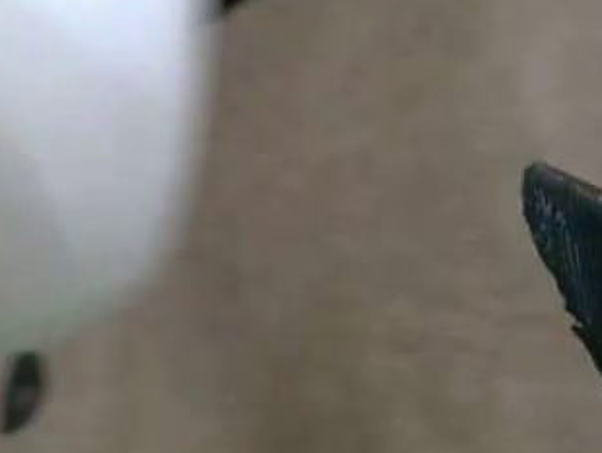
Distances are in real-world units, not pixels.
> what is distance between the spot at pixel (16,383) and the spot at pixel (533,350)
457 millimetres
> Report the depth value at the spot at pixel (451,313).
426 millimetres
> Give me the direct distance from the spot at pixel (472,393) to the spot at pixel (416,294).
59 millimetres
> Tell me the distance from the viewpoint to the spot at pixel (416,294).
440 millimetres
